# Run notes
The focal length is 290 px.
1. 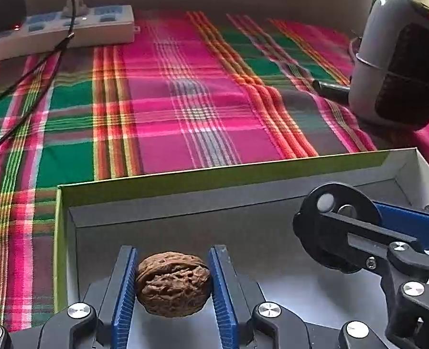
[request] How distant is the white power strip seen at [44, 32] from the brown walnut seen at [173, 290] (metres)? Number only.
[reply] 0.297
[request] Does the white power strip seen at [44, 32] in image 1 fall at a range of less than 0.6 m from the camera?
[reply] Yep.
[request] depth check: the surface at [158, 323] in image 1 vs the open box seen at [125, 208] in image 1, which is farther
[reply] open box seen at [125, 208] in image 1
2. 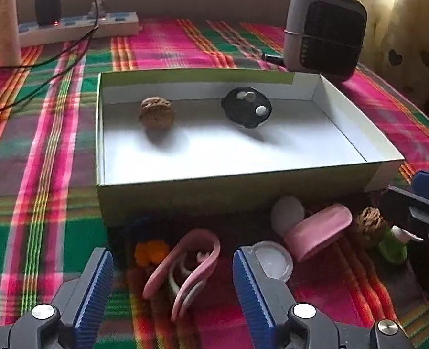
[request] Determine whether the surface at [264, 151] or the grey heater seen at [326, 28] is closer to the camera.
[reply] surface at [264, 151]
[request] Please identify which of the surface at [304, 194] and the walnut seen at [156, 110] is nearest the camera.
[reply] surface at [304, 194]
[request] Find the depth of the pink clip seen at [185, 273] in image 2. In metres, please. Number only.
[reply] 0.143
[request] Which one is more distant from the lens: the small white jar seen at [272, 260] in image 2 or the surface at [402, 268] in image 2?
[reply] surface at [402, 268] in image 2
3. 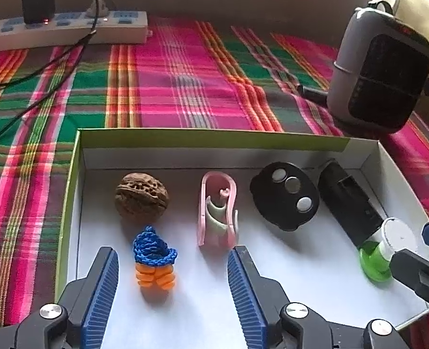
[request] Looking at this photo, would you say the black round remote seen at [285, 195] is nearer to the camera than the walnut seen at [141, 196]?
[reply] Nope.
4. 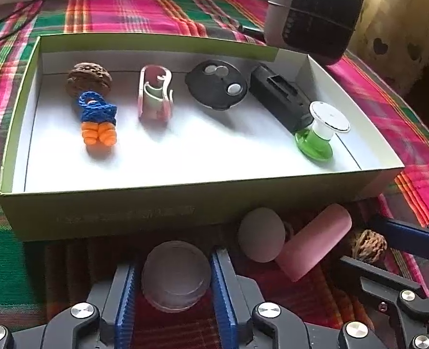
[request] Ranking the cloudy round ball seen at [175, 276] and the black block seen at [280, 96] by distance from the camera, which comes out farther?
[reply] black block
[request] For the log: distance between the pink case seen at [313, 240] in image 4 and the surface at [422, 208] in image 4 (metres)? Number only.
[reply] 0.175
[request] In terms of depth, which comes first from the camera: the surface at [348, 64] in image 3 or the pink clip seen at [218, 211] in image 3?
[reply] pink clip seen at [218, 211] in image 3
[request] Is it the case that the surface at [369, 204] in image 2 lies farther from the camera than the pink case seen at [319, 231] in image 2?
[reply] Yep.
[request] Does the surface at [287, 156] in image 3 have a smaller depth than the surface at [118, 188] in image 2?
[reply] Nope.
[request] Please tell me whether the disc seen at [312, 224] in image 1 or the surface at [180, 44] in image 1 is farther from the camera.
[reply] surface at [180, 44] in image 1
